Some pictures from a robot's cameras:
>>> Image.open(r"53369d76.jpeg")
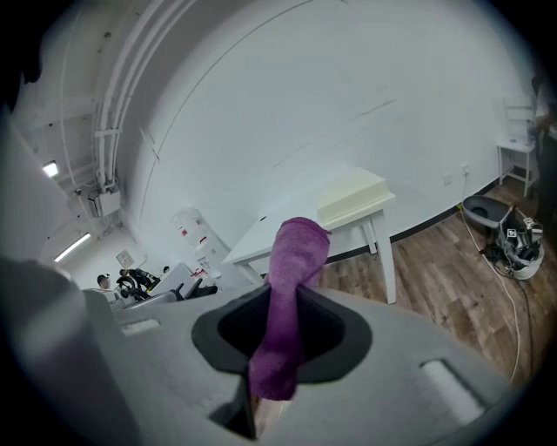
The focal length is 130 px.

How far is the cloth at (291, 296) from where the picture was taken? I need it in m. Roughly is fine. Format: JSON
{"answer_m": 0.10}
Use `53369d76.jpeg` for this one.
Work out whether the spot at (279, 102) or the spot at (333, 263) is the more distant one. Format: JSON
{"answer": "spot at (333, 263)"}
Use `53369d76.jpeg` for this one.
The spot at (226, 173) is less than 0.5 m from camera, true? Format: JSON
{"answer": false}
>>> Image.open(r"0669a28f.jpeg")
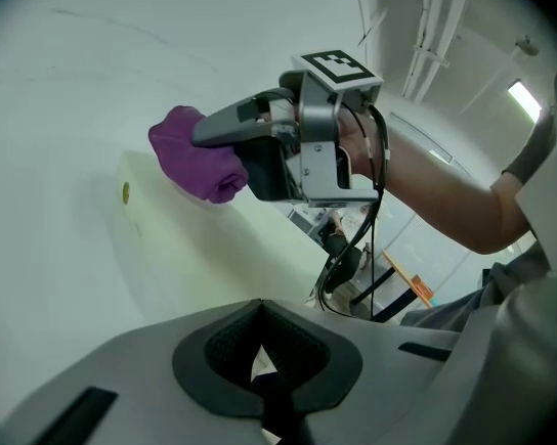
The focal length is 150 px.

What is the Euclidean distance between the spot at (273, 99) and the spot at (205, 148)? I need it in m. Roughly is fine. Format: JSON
{"answer_m": 0.08}
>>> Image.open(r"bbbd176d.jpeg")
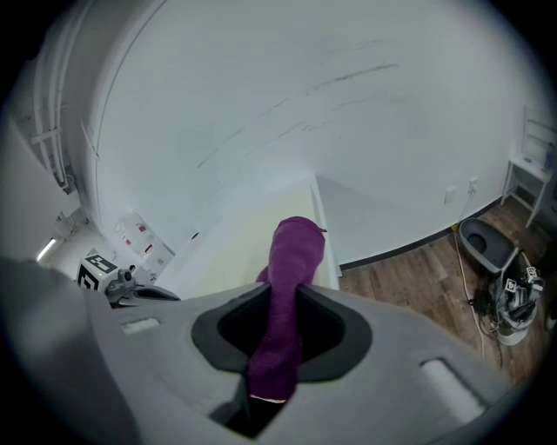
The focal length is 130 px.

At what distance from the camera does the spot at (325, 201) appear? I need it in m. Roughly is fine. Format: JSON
{"answer_m": 0.63}
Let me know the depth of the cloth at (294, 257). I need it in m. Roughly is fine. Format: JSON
{"answer_m": 0.11}
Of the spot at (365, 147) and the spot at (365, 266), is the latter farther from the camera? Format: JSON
{"answer": true}
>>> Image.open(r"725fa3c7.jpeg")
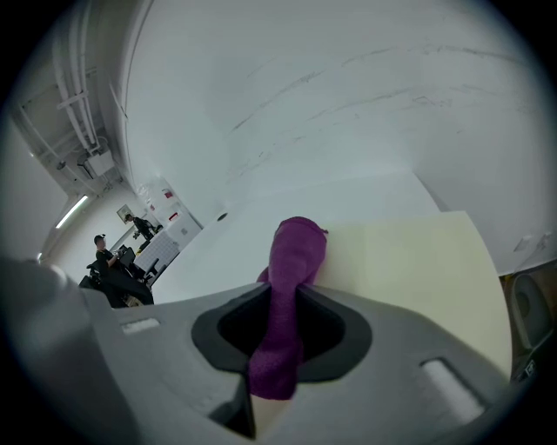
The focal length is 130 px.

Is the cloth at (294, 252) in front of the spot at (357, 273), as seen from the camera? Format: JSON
{"answer": true}
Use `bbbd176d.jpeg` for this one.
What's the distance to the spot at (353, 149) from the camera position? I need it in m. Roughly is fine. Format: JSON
{"answer_m": 0.47}
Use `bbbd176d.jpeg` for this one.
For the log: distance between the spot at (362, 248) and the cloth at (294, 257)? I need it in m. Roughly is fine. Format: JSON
{"answer_m": 0.85}
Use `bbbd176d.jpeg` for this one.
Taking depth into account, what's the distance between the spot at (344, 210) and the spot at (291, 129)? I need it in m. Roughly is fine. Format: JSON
{"answer_m": 0.46}
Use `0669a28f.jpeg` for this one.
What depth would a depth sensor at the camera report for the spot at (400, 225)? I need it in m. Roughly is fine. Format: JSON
{"answer_m": 2.20}
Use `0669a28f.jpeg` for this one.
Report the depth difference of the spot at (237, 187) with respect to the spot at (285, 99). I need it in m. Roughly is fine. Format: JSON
{"answer_m": 0.04}
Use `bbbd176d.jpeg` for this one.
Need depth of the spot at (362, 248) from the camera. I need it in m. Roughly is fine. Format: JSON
{"answer_m": 0.77}
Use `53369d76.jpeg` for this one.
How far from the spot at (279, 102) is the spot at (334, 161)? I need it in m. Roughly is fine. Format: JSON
{"answer_m": 0.59}
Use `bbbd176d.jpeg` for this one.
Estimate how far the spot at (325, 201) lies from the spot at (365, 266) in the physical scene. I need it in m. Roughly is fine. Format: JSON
{"answer_m": 0.64}
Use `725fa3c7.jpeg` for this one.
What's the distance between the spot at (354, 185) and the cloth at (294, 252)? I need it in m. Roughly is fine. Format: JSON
{"answer_m": 0.33}
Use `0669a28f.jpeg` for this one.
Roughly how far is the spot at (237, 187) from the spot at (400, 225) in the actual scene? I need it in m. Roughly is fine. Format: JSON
{"answer_m": 2.88}
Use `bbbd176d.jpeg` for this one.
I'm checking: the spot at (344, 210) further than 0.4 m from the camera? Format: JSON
{"answer": true}
